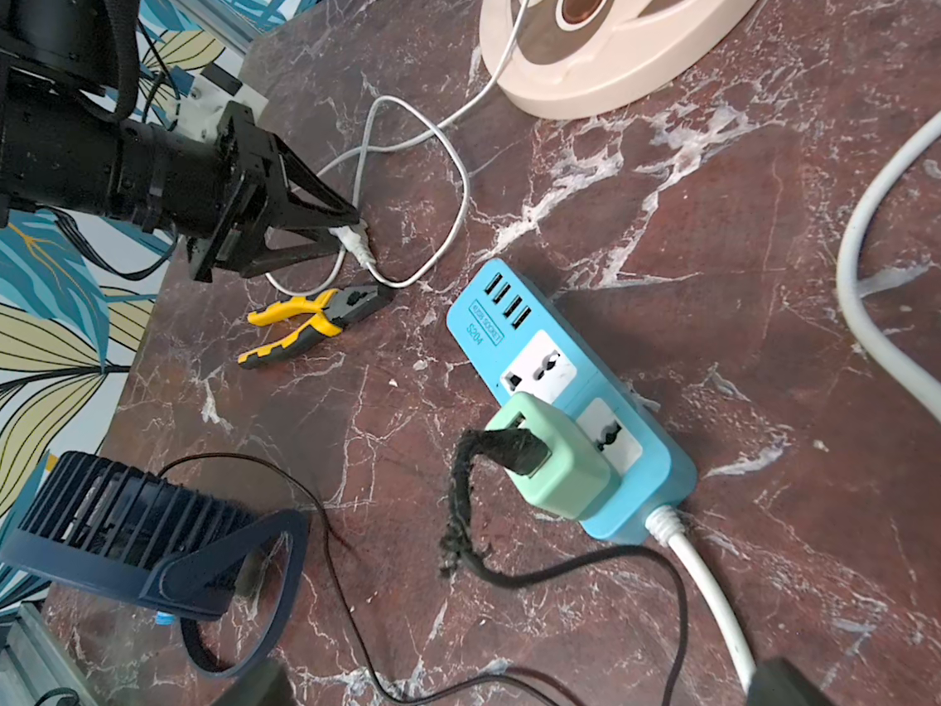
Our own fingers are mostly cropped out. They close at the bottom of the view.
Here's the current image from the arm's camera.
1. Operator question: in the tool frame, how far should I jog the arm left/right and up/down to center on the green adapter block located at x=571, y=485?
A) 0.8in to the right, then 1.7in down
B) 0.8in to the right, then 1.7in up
A)
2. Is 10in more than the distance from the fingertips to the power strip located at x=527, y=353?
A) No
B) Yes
B)
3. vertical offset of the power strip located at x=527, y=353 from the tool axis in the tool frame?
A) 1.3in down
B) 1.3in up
A)
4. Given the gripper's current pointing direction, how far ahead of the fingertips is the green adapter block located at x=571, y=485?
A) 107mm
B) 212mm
A)
